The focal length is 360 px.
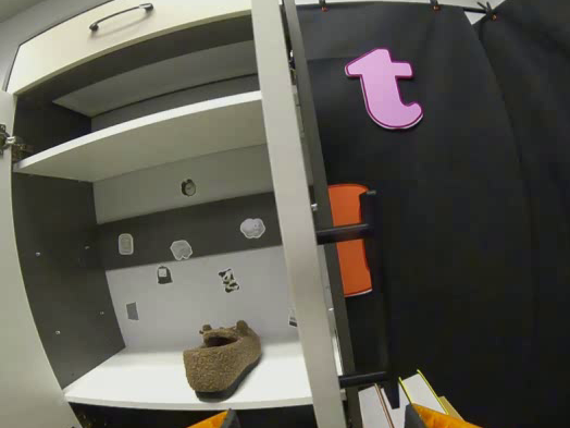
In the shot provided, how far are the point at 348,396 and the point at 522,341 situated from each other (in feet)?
2.479

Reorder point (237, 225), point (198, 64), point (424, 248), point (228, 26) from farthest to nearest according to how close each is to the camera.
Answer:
point (424, 248) → point (237, 225) → point (198, 64) → point (228, 26)

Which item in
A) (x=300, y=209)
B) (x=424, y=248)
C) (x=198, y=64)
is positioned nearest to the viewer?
(x=300, y=209)

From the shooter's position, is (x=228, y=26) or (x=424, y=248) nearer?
(x=228, y=26)

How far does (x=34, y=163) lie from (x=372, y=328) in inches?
35.80

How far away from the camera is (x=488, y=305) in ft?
2.716

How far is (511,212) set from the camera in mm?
846

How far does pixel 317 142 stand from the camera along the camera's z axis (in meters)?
0.420

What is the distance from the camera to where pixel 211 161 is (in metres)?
0.751

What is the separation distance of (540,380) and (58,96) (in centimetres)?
156.7

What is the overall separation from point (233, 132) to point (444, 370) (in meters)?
0.900

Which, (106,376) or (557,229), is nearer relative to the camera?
(106,376)

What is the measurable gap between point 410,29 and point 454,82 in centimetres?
25.8

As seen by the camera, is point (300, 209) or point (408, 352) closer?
point (300, 209)

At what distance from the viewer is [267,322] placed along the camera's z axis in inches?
28.41

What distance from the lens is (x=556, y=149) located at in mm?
748

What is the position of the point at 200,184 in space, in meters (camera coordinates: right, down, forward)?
(-0.187, -0.076, 0.750)

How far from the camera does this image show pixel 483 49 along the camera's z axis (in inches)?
35.95

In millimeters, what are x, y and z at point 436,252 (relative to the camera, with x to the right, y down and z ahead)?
(408, 111, 864)

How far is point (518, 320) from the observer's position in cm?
80.6

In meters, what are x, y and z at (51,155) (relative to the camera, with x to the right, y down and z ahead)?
(-0.411, -0.128, 0.502)

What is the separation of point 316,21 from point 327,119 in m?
0.418

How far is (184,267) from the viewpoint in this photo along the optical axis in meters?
0.744
